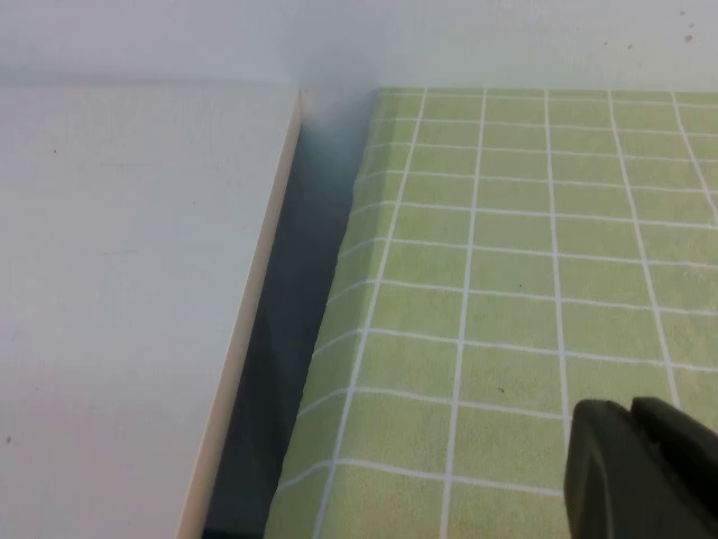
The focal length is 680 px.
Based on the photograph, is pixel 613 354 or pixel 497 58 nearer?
pixel 613 354

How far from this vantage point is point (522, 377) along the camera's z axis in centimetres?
31.8

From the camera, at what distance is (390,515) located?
0.868 feet

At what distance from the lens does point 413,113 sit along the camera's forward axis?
53.0 cm

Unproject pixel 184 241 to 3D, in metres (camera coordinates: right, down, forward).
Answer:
(-0.107, -0.024, 0.428)

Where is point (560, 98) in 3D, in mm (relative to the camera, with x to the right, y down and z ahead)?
(163, -144, 542)

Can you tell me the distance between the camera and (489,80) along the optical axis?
556 mm

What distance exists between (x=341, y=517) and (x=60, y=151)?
38.8cm

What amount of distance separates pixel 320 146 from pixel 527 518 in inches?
16.65

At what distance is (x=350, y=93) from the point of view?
579 millimetres

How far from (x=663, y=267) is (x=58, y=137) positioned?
44.6cm

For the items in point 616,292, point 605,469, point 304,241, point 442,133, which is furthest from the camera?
point 304,241

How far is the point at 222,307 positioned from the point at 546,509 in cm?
20.1

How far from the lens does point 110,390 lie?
33.4cm

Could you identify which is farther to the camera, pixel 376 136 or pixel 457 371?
pixel 376 136

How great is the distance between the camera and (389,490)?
27.3 centimetres

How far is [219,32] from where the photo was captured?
56.1cm

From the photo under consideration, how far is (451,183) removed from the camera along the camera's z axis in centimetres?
45.1

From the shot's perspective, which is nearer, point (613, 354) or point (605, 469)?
point (605, 469)

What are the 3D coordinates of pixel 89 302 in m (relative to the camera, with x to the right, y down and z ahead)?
(-0.150, 0.013, 0.384)

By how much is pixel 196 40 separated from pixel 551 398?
0.425m

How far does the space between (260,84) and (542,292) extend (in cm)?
33.7

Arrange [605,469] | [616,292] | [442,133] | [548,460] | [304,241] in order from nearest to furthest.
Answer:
[605,469], [548,460], [616,292], [442,133], [304,241]
